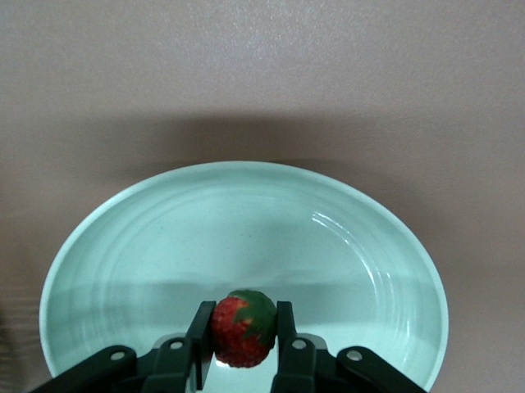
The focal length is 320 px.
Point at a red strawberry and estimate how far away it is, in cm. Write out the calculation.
Location: (244, 330)
Opposite edges: (244, 290), (244, 367)
Span in the image = 367 - 290 = 77 px
True span ≈ 3.1 cm
Distance from the camera = focal length * true span / span in the image = 320 * 3.1 / 77 = 12.9 cm
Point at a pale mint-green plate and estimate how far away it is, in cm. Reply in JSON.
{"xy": [245, 230], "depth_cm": 16.0}
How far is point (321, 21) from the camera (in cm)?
13.1
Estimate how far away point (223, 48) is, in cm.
13.5
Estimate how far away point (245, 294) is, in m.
0.140
